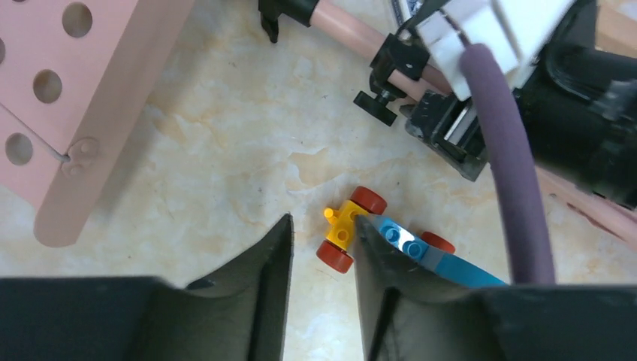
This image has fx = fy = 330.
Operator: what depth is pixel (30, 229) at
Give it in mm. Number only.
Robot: 227
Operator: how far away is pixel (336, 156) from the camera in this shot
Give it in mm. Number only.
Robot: 258
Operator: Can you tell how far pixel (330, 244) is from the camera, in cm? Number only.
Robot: 23.5
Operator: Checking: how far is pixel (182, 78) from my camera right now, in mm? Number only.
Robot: 246
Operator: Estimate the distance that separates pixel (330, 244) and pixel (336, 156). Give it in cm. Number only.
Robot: 6.9
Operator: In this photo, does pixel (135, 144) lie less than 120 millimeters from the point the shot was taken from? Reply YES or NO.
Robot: NO
